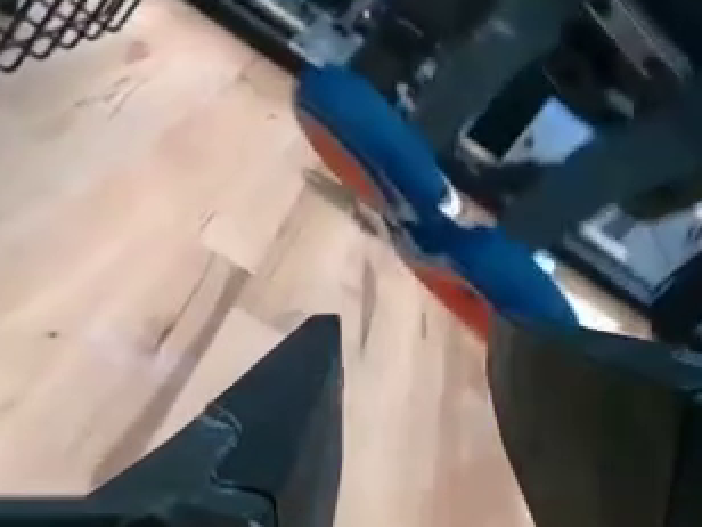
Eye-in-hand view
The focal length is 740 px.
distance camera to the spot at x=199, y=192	41 cm.
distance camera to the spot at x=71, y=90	40 cm.
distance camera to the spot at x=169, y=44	53 cm.
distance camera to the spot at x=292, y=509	7 cm.
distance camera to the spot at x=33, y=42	41 cm.
